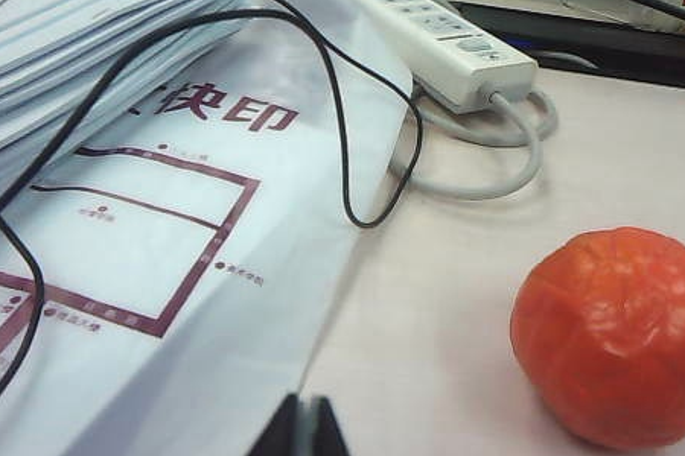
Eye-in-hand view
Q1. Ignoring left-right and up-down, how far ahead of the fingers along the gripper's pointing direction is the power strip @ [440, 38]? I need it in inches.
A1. 14.4 in or so.

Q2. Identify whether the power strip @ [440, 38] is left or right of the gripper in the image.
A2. Right, I think.

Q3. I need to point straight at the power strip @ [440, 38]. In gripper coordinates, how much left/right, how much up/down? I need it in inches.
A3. The gripper should go 2.0 in to the right and 3.5 in down.

